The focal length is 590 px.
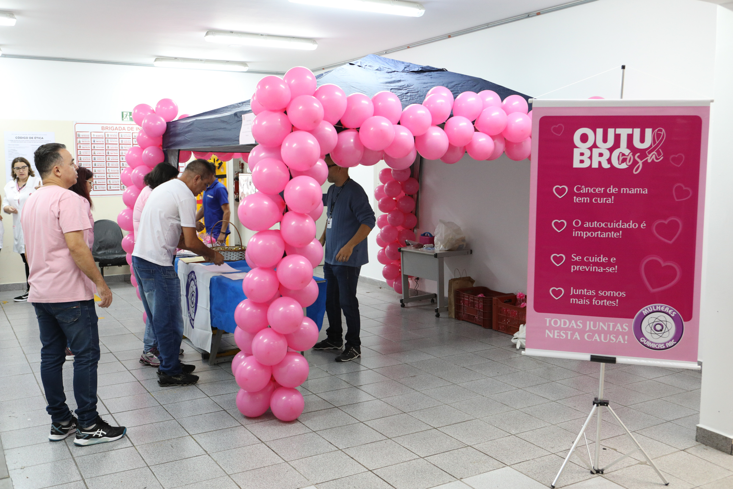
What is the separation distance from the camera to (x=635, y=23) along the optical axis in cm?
493

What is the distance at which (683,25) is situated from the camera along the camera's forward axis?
15.1 feet

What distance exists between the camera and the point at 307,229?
3.60 m

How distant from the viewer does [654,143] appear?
9.21ft

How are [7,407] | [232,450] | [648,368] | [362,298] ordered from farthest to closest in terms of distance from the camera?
1. [362,298]
2. [648,368]
3. [7,407]
4. [232,450]

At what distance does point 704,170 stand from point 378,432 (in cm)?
228

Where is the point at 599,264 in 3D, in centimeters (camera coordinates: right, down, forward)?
(113, 10, 288)

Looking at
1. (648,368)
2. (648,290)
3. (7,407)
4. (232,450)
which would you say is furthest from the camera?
(648,368)

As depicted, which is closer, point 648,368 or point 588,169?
point 588,169

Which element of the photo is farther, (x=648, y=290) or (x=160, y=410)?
(x=160, y=410)

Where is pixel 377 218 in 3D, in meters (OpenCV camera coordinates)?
(0.15, -0.37, 8.27)

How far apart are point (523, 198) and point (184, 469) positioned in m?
4.31

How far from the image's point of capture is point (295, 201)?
3531 millimetres

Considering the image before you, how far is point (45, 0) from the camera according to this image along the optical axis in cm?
552

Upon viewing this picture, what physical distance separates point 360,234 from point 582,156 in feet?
7.42

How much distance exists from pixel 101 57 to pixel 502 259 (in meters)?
6.18

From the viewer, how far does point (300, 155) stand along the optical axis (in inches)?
137

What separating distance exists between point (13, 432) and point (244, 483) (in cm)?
162

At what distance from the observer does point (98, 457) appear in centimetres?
326

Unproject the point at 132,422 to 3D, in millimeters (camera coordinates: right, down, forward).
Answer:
(-1469, 1119, 3732)

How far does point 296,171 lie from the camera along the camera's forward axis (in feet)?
12.0

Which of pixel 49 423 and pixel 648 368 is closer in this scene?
pixel 49 423

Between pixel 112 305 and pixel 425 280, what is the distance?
384 centimetres
